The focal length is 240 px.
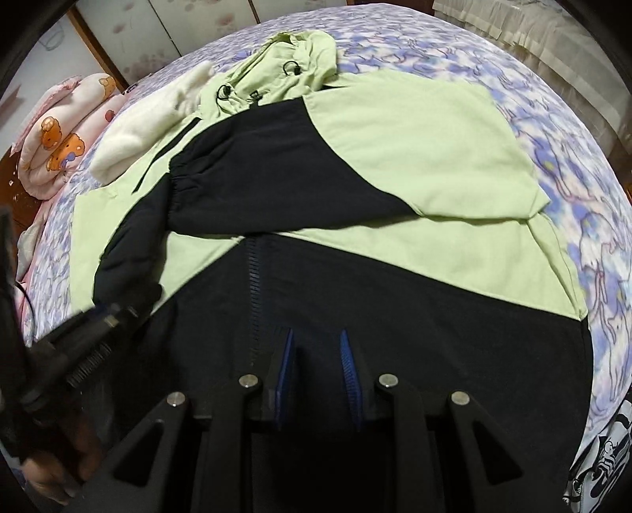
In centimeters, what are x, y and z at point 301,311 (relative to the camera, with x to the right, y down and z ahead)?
(-0.9, 2.5, 15.6)

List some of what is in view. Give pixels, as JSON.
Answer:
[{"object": "rolled pink bear-print quilt", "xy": [63, 133]}, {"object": "bed", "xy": [560, 130]}, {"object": "dark wooden headboard", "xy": [12, 185]}]

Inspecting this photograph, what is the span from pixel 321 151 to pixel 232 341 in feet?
0.584

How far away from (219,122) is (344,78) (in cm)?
18.5

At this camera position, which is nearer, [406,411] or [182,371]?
[406,411]

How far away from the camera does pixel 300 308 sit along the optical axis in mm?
157

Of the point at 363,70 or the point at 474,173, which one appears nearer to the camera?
the point at 474,173

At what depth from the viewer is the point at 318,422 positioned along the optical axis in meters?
0.125

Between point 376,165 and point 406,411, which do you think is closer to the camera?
point 406,411

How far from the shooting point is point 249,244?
0.185m

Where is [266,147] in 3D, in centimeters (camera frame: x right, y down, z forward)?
(-5.0, -12.5, 21.6)

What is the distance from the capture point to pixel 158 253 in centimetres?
20.2

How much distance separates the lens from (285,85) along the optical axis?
0.855ft

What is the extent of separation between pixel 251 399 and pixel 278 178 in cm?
17.8

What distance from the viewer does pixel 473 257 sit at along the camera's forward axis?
0.153 metres

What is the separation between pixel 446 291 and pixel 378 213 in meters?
0.073

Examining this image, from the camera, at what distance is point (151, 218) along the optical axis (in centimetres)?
20.1

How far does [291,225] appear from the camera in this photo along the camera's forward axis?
0.181 m
